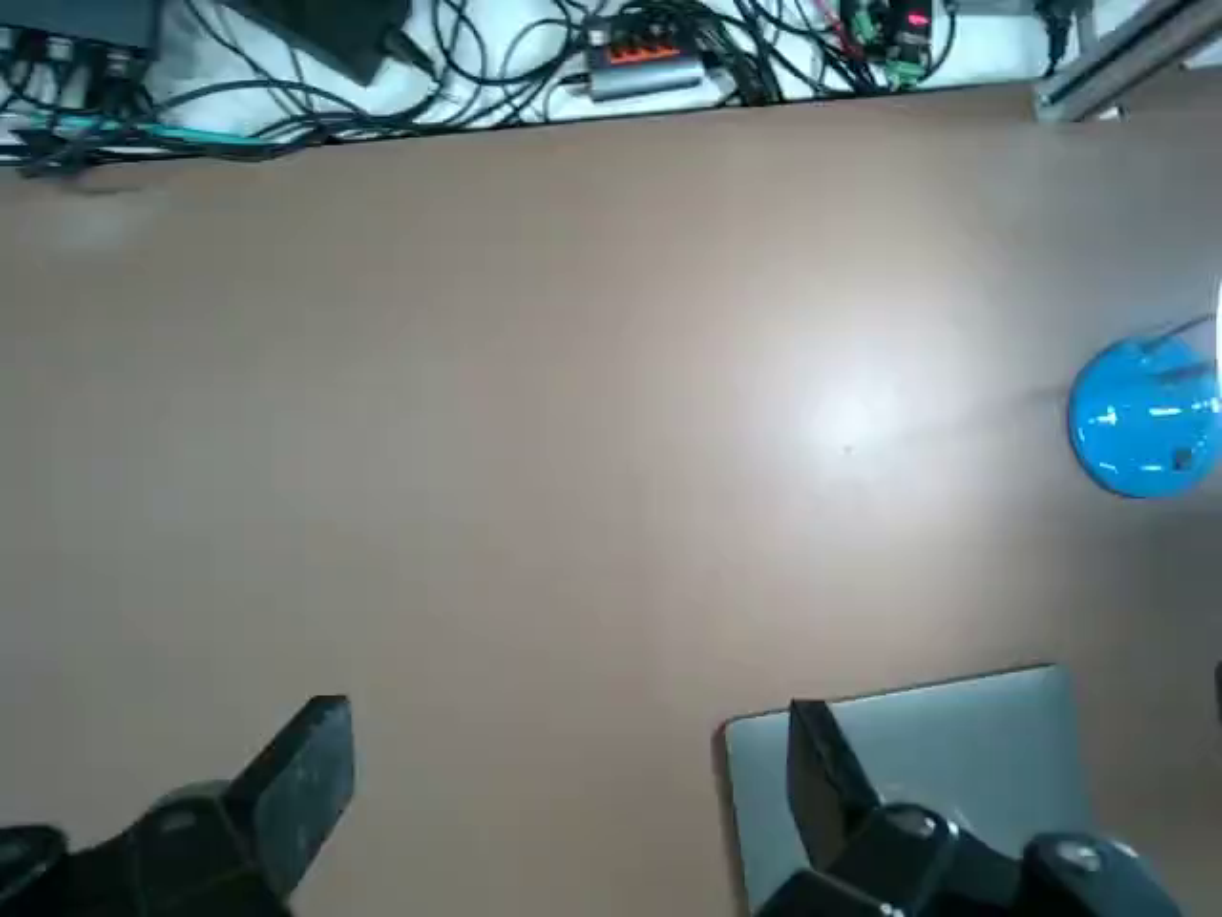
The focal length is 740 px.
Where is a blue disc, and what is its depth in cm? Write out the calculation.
Location: (1142, 400)
Opposite edges: (1144, 341), (1144, 497)
Span in the image = 497 − 341 = 156 px
Actual span ≈ 13.5 cm
Depth = focal length × actual span / span in the image = 740 × 13.5 / 156 = 64.0 cm
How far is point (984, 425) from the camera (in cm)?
63.4
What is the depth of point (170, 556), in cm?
59.9
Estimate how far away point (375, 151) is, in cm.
60.5
